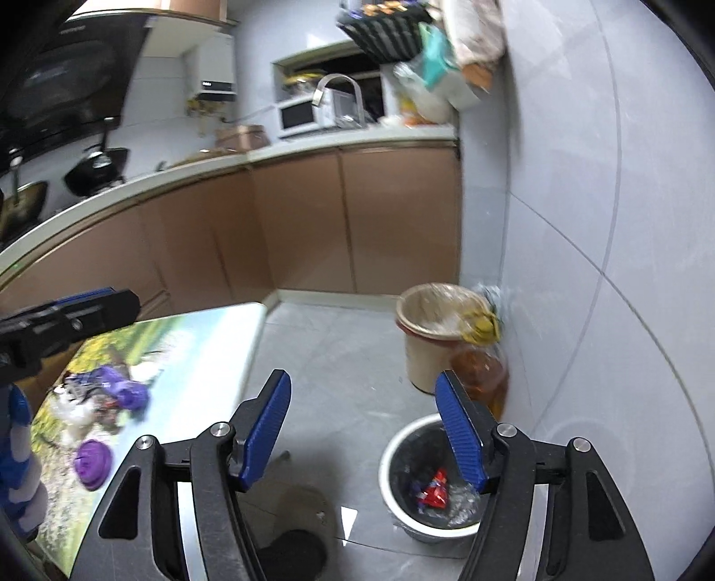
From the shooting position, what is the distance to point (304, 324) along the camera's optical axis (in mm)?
1264

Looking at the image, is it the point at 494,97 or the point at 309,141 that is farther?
the point at 309,141

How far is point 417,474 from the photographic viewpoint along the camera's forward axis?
1.661ft

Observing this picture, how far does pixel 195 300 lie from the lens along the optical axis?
2.947 feet

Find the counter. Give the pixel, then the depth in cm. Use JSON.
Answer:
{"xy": [215, 340], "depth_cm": 42.9}

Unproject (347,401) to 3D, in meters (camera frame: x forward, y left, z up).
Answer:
(0.860, 0.048, -0.317)

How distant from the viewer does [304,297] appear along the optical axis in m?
1.385

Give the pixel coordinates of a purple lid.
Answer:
[93, 463]

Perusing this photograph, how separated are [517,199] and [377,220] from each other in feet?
1.884

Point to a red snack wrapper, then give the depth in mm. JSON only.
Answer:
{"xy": [436, 492], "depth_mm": 471}

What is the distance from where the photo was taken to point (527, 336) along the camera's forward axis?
20.02 inches

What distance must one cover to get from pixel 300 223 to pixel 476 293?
78.9 centimetres

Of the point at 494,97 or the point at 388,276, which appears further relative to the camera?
the point at 388,276

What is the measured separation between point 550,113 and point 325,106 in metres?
1.352

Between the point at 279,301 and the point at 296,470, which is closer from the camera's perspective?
the point at 296,470

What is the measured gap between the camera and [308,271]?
129.1 cm

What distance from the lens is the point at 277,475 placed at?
63.2 centimetres

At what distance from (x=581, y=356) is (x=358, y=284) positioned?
1039mm

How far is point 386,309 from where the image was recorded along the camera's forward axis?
4.165 feet

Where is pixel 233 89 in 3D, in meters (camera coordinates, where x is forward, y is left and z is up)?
(1.242, 0.841, 1.401)

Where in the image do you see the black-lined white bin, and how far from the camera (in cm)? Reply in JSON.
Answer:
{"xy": [402, 452], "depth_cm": 45.0}
